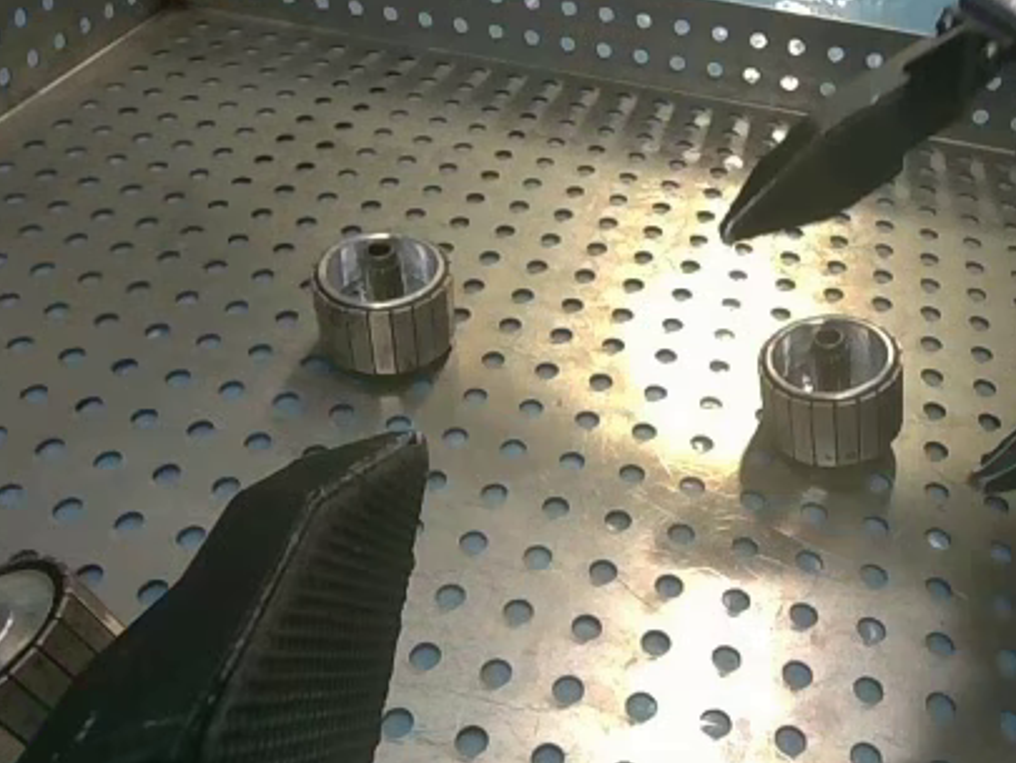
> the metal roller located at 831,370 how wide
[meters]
0.035 meters
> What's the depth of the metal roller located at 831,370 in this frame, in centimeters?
25.5 centimeters
